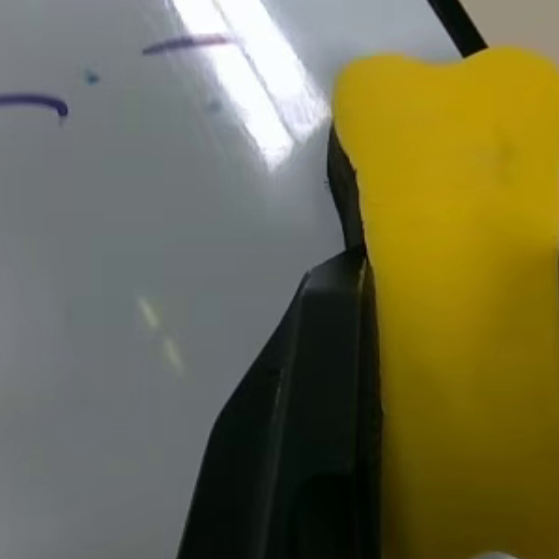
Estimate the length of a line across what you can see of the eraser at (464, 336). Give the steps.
True span ≈ 6.2 cm
Edges: (447, 64), (478, 556)
Span in the image = √((478 − 447)² + (556 − 64)²) = 493 px
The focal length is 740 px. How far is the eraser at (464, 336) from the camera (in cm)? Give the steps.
Depth = focal length × true span ÷ span in the image = 740 × 6.2 ÷ 493 = 9.3 cm
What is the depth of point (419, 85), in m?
0.10
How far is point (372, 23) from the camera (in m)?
0.13
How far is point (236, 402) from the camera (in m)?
0.07
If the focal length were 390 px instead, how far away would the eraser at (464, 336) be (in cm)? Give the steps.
Depth = focal length × true span ÷ span in the image = 390 × 6.2 ÷ 493 = 4.9 cm
